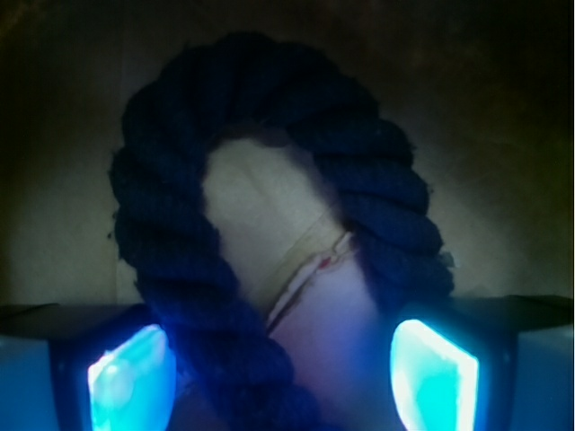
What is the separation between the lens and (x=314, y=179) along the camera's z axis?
0.276ft
